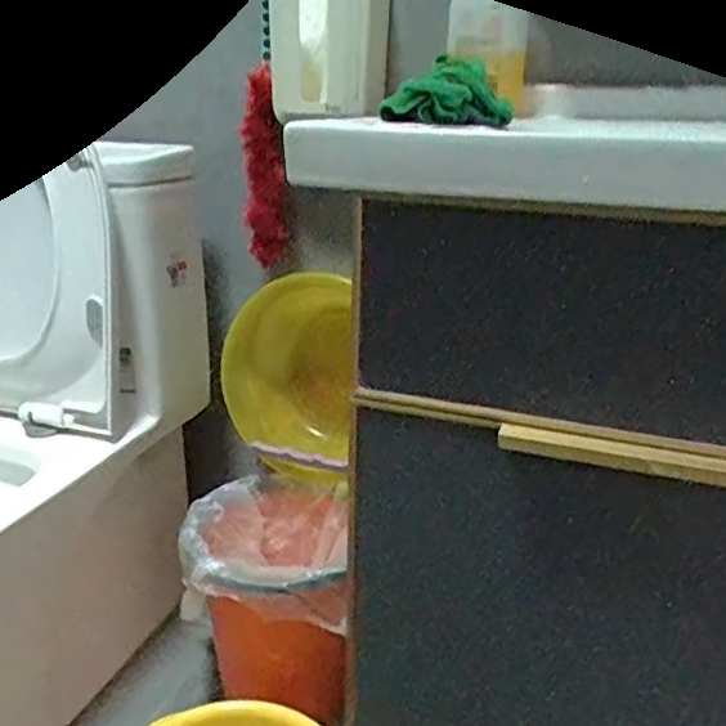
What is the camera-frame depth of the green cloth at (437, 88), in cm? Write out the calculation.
Edge pixels: (379, 106), (514, 112)
Physical span parallel to the image plane: about 12.3 cm
Span in pixels = sqrt((514 - 379)^2 + (112 - 106)^2) = 135 px
Focal length: about 720 px
Depth = focal length * physical span / span in pixels = 720 * 12.3 / 135 = 65.6 cm
